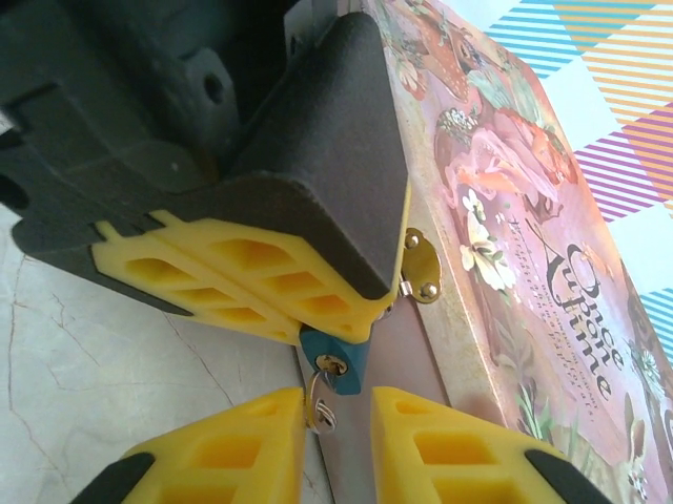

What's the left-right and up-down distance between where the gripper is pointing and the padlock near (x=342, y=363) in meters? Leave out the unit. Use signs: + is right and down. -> (+0.001, -0.011)
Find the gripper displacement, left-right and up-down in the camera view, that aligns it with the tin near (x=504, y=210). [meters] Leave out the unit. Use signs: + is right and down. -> (+0.066, -0.017)
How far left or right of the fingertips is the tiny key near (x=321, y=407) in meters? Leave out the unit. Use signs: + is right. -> -0.004
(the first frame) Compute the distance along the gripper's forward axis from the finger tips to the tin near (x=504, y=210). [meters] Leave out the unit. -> 0.084
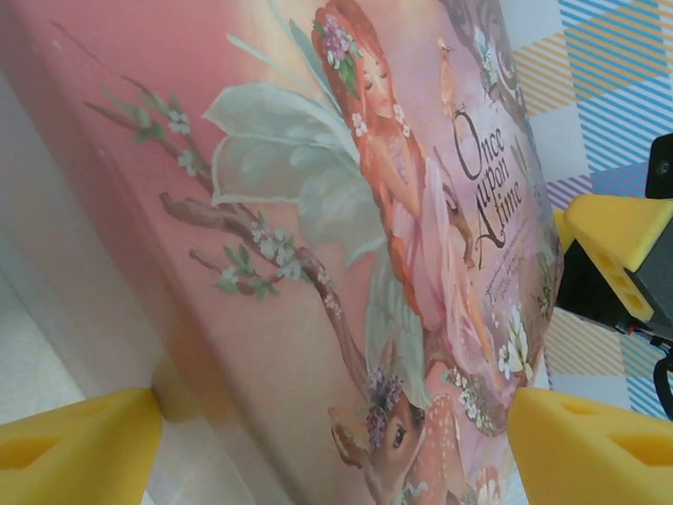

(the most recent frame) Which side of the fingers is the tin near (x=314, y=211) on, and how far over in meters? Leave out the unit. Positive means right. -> -0.004
